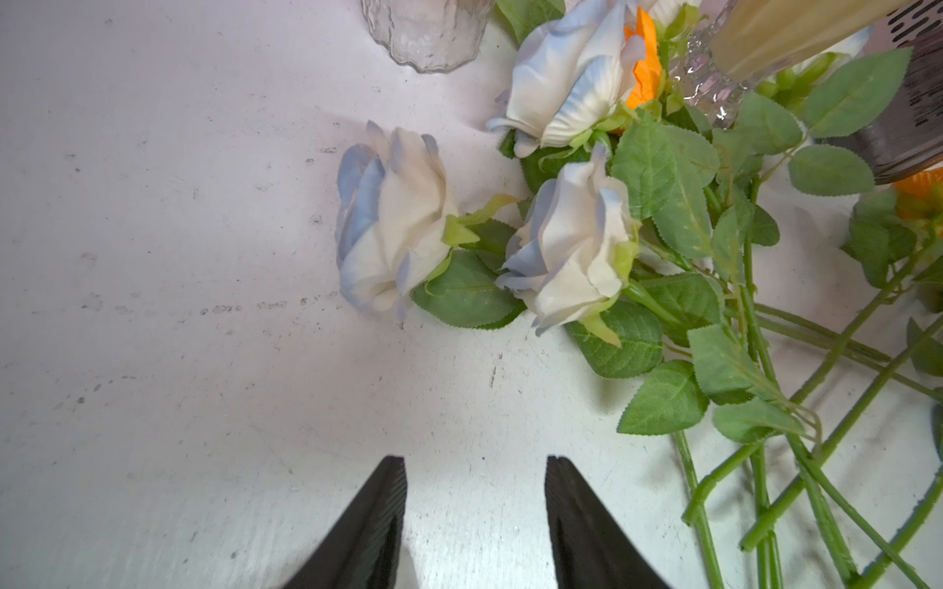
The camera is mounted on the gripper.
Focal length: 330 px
Give me the side offset to the white rose located at (398, 203), measured from the fingertips. A rough figure will do.
Left 27 millimeters
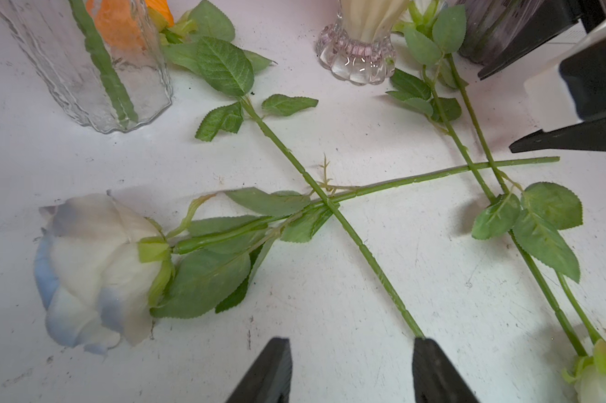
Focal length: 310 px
Give me the side offset to the leafy stem located at (331, 204), measured from the fingertips. A rough figure will do.
Left 14 millimeters
